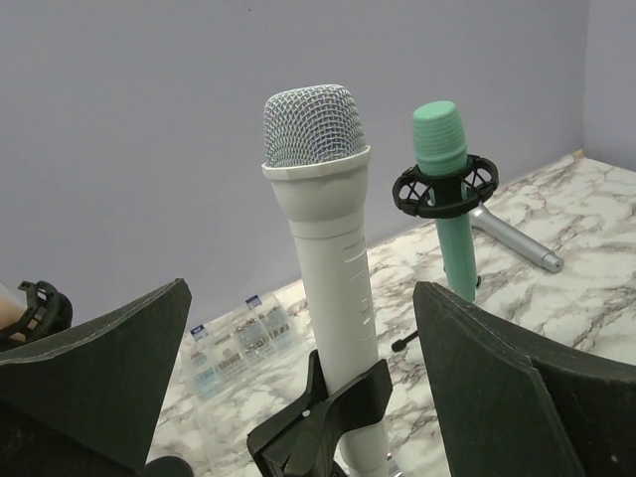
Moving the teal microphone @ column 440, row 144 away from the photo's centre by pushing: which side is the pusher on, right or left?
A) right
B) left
B
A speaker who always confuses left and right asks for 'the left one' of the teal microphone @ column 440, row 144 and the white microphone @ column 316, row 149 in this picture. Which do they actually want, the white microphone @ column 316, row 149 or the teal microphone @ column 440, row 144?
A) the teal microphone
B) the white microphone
A
